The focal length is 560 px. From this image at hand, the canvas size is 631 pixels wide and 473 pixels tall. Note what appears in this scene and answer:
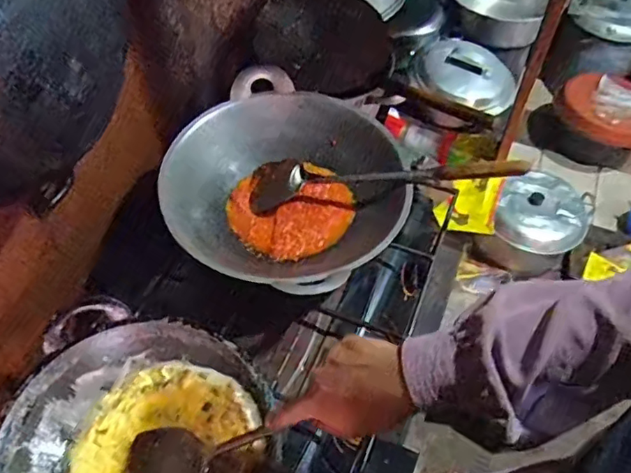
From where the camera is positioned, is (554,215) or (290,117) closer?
(290,117)

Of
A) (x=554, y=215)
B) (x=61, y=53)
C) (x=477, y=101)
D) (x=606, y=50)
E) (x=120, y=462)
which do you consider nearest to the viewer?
(x=61, y=53)

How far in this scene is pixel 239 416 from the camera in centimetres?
65.0

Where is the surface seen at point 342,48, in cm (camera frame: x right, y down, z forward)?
(5.2, -36.5, 109.2)

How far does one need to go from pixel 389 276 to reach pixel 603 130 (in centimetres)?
141.3

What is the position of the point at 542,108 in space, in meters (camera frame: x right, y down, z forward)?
(0.828, -0.469, 2.098)

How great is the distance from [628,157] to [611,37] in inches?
16.40

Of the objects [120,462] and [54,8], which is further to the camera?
[120,462]

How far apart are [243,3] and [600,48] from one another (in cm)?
142.4

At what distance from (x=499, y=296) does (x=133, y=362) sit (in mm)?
458

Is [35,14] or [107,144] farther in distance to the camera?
[107,144]

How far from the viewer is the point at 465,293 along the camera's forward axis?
167.6cm

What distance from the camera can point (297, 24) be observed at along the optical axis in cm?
108.0

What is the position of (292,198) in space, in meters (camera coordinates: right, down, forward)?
(-0.037, -0.059, 0.866)

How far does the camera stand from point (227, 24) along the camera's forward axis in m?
1.038

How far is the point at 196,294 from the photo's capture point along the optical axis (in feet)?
3.413

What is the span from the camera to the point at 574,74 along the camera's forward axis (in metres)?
1.992

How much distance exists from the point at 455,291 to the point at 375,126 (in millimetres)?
919

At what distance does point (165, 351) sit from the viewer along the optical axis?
0.703m

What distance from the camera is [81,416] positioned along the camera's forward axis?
0.670 meters

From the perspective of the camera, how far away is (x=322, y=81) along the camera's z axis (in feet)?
3.614

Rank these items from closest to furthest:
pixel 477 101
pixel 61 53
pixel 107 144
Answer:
1. pixel 61 53
2. pixel 107 144
3. pixel 477 101

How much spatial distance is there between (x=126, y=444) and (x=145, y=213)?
1.499 ft
